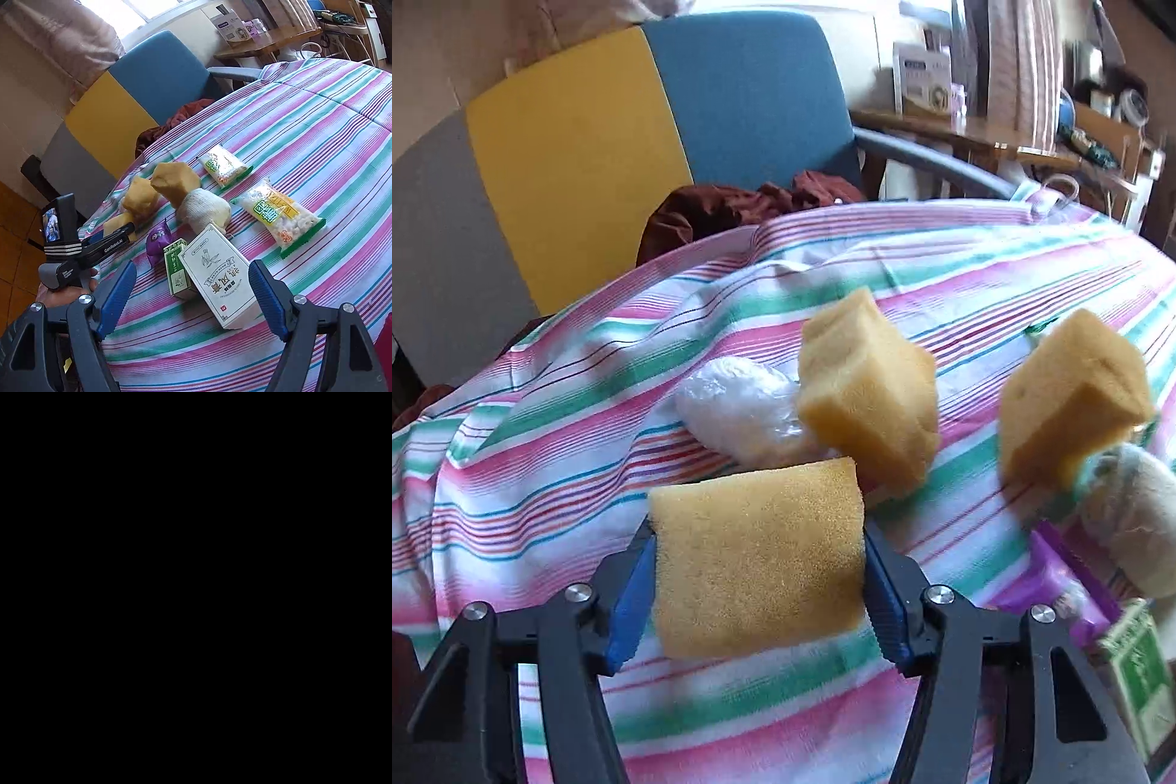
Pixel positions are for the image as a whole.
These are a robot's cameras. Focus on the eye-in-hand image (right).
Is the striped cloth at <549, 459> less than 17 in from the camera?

yes

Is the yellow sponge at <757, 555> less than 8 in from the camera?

yes

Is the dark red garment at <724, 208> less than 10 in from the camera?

no

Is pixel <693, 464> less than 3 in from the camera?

no

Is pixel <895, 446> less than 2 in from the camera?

no

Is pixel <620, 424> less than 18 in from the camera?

yes

